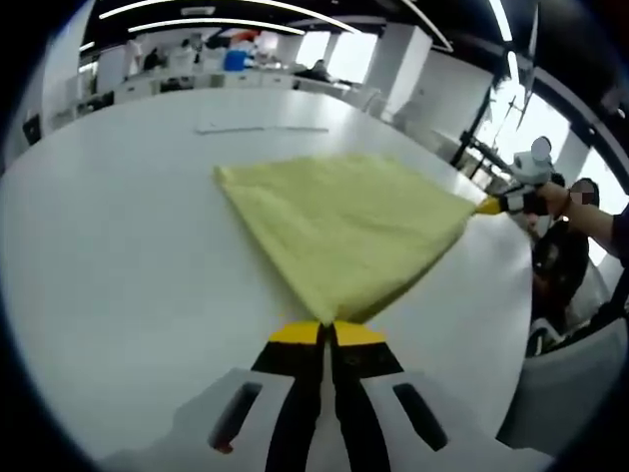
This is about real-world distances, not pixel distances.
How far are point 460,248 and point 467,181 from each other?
1.498ft

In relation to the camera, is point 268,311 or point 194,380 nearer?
point 194,380

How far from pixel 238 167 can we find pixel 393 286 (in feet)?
0.723

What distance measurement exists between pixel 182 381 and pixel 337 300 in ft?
0.378

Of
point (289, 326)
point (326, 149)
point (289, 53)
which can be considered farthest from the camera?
point (289, 53)

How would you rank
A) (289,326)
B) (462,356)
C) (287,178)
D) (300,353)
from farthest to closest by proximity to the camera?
(287,178)
(462,356)
(289,326)
(300,353)

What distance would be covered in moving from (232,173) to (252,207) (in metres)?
0.070

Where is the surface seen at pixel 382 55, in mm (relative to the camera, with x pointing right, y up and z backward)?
(1402, 3847, -3111)

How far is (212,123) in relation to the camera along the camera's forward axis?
0.343 m

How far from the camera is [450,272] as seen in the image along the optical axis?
0.201 m

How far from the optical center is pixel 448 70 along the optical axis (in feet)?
9.069

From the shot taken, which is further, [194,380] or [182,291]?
[182,291]

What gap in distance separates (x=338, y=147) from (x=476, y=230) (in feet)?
0.994

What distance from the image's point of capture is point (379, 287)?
0.155 m

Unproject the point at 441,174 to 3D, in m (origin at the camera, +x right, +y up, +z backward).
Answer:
(0.335, 0.163, -0.472)

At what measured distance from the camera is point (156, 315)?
10.4 cm

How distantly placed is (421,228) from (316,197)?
126mm

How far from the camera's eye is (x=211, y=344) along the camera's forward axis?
0.105 metres

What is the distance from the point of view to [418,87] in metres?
3.449

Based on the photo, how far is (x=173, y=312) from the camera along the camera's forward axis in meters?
0.111

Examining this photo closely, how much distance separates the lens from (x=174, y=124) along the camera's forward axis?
0.320 metres

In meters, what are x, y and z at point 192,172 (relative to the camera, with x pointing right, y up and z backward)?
(-0.149, 0.076, -0.219)

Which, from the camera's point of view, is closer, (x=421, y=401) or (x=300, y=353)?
(x=421, y=401)
